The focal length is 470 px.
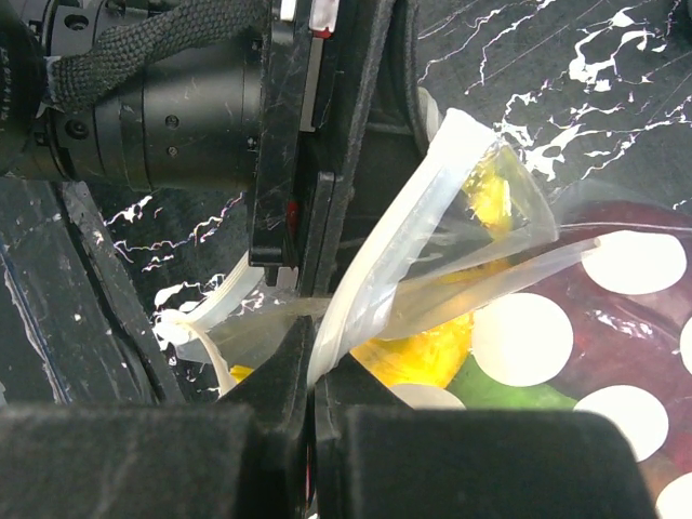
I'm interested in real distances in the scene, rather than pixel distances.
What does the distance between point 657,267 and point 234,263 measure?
23.2cm

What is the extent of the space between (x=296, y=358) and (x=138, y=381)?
0.925 ft

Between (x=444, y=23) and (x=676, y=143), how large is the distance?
140 mm

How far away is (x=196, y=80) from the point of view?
0.418 ft

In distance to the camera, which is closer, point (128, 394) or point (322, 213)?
point (322, 213)

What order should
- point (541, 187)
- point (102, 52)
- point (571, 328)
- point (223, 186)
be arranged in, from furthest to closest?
point (541, 187) > point (571, 328) > point (223, 186) > point (102, 52)

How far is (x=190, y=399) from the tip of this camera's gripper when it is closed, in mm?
219

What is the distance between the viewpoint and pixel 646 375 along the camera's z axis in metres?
0.184

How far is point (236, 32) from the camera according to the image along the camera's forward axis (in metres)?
0.124

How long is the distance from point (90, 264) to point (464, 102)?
28.3 cm

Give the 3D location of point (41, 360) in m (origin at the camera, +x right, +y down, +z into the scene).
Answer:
(-0.239, 0.079, 0.350)

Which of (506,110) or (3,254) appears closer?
(506,110)

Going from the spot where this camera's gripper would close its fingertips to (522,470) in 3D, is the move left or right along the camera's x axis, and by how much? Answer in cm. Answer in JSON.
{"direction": "right", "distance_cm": 2.3}

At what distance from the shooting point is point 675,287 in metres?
0.186

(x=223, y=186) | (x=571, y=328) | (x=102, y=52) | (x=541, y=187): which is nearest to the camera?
(x=102, y=52)

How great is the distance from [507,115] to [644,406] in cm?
16.4

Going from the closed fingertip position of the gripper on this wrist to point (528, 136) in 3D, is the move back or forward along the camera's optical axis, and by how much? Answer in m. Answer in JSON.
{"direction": "forward", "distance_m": 0.120}

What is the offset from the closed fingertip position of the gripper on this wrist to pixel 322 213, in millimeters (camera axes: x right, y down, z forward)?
(4, -33, -17)

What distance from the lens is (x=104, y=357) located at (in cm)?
34.2

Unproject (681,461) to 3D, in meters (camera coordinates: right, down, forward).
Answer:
(0.127, 0.076, 0.183)

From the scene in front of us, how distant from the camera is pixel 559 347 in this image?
0.595 ft

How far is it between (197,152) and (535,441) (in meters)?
0.125

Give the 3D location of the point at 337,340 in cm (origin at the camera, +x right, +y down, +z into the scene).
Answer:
(-0.2, 1.7, 9.8)

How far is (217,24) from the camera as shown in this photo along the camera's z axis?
12.1 cm

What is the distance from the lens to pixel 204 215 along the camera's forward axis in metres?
0.313

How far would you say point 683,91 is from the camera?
0.827 feet

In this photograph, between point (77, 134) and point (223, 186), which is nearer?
point (77, 134)
